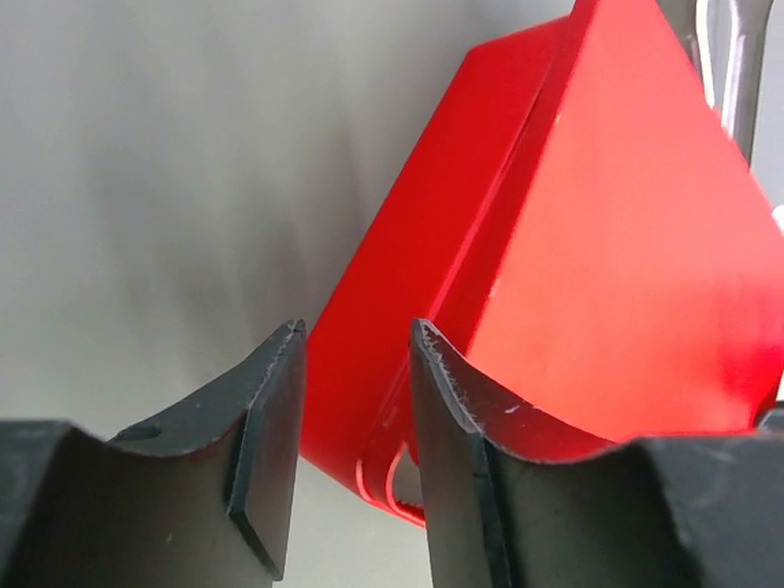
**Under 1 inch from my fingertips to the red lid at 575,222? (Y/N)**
N.

